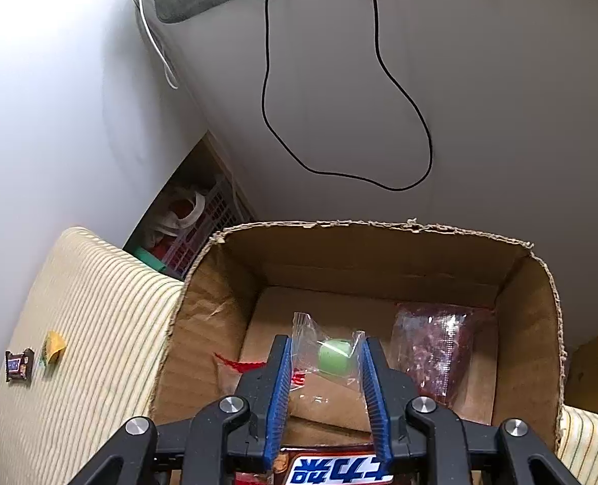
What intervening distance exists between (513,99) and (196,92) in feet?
1.57

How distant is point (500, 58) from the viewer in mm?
225

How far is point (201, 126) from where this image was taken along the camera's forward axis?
57.1 cm

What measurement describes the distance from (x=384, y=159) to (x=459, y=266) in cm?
32.7

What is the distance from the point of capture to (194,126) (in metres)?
0.56

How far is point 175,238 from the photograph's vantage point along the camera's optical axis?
0.65 m

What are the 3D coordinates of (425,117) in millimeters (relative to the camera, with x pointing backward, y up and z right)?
(-340, 157, 151)

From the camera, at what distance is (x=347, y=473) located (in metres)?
0.11

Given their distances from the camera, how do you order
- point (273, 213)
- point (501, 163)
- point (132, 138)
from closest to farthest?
point (501, 163)
point (132, 138)
point (273, 213)

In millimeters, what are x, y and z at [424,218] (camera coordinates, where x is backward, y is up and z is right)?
(-498, 44, 210)

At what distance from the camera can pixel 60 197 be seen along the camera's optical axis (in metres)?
0.37

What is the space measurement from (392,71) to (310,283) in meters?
0.27

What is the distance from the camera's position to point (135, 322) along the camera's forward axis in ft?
0.76

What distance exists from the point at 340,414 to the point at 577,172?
1.270 feet

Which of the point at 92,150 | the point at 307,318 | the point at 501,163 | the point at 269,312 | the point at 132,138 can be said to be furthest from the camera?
the point at 132,138

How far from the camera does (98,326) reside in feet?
0.80

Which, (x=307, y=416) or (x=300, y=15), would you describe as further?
(x=300, y=15)

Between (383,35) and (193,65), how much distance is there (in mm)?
307

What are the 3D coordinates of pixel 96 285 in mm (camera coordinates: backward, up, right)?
(-271, -40, -209)

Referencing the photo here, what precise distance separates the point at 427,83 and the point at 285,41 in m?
0.17

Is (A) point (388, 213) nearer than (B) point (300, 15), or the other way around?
(B) point (300, 15)

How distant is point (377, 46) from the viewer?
11.13 inches

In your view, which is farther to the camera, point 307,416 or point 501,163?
point 501,163
